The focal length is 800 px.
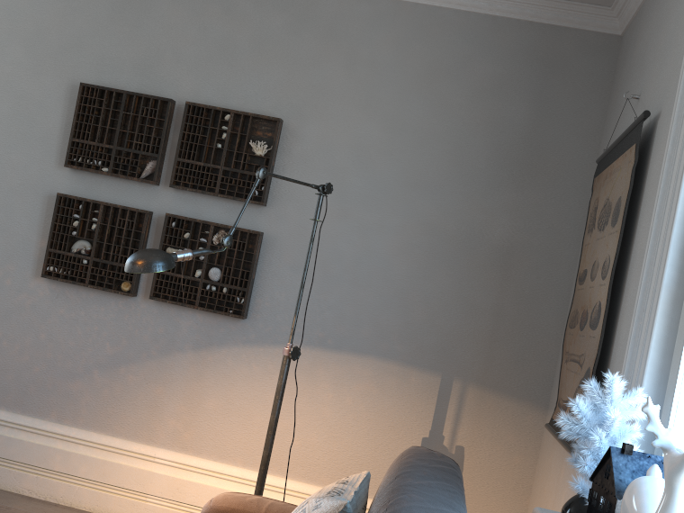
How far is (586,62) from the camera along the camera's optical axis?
3.64 metres

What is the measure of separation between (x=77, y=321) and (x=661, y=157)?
2744mm

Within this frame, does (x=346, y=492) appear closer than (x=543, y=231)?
Yes

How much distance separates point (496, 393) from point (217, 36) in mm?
2143

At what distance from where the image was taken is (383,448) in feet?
11.9

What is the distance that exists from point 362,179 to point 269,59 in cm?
74

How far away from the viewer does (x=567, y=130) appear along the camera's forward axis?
3632 millimetres

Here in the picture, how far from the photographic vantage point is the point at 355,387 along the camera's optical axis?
367cm

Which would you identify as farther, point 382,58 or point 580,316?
point 382,58

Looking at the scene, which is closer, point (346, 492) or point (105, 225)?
point (346, 492)

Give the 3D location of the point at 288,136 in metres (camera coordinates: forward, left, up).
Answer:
(3.80, 0.25, 0.57)

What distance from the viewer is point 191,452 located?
3.74 metres

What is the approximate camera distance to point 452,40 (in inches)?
147

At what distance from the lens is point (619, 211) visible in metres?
2.63

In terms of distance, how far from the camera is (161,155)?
3.81m

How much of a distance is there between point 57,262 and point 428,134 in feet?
6.15

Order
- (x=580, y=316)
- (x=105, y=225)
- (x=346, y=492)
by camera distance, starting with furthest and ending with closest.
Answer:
(x=105, y=225)
(x=580, y=316)
(x=346, y=492)

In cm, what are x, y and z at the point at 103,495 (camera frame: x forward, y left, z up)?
(374, 112, -112)

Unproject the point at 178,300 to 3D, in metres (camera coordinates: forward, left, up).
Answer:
(3.75, 0.77, -0.21)

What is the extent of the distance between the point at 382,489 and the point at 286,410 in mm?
1693

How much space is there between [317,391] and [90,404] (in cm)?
110

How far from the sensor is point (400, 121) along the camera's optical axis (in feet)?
12.2

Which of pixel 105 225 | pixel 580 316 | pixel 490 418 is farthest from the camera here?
pixel 105 225
